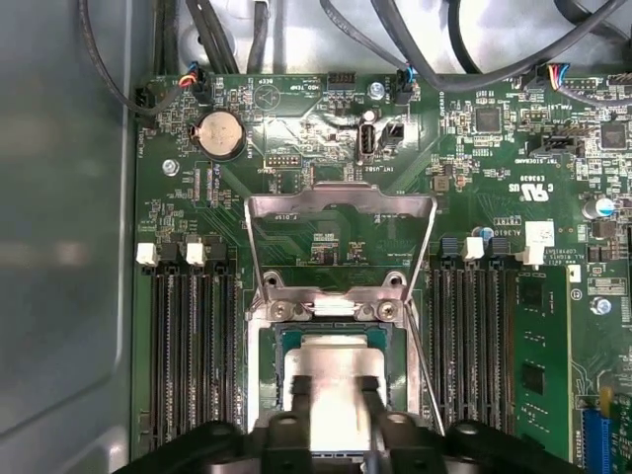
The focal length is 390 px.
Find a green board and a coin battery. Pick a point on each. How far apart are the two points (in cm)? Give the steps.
Green board: pixel (474, 178), depth ≈ 17.9 cm
Coin battery: pixel (219, 133), depth ≈ 17.4 cm
Gap in the image plane ≈ 11.7 cm
Depth gap = 17.9 − 17.4 = 0.5 cm
Total distance = √(gap in the image plane² + depth gap²) = √(11.7² + 0.5²) = 11.7 cm
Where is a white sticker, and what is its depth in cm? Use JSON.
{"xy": [540, 234], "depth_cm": 17.7}
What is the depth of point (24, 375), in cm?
11.4
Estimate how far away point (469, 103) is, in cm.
18.0
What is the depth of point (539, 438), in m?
0.15
